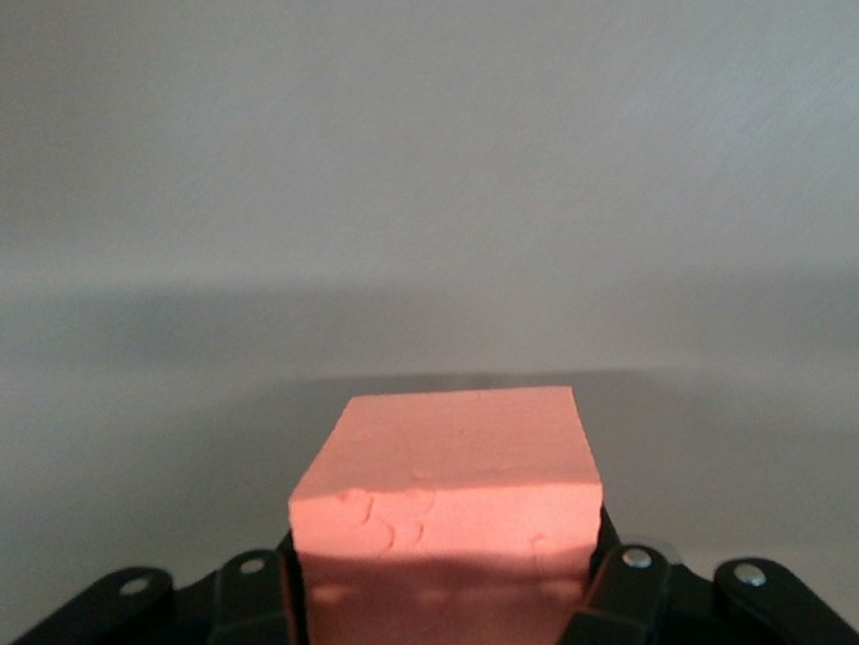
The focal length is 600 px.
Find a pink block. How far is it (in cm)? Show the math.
Position in the image: (445, 507)
Edge pixels: (290, 517), (599, 517)
Size in pixels = 599 - 290 = 309 px
Actual size ≈ 6.0 cm
Distance = focal length × actual size / size in pixels = 600 × 6.0 / 309 = 11.7 cm
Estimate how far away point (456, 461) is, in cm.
12.7
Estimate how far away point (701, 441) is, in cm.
23.2
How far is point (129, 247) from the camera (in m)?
0.232
